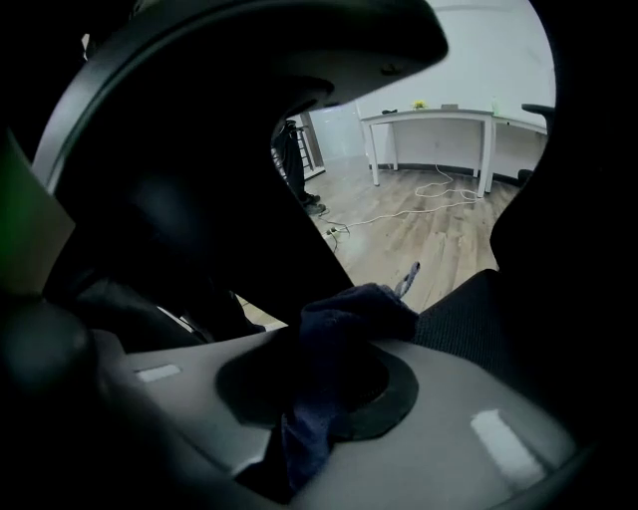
<question>Less than 70 cm from the camera: is that where the surface at <365, 128> is?</question>
<answer>no</answer>
<question>i need the depth for the surface at <315, 129>
(Unit: centimetres)</question>
<answer>255.1 cm</answer>
<question>What is the depth value of the surface at <434, 244> (centimetres)?</question>
<answer>74.2 cm</answer>
<question>How much depth separates the surface at <444, 246> from the surface at <346, 238> (centimetres)?</question>
<answer>30.1 cm</answer>
<question>Give the depth of the surface at <389, 281> relative to the camera. (Unit: centimetres)</question>
<answer>66.9 cm</answer>
<question>From this vantage point, how far off is the surface at <397, 173> (centimetres)?</question>
<answer>175.4 cm</answer>
<question>Estimate the distance that separates the surface at <434, 244> and the surface at <346, 238>. (Unit: centimetres)</question>
<answer>54.5 cm</answer>
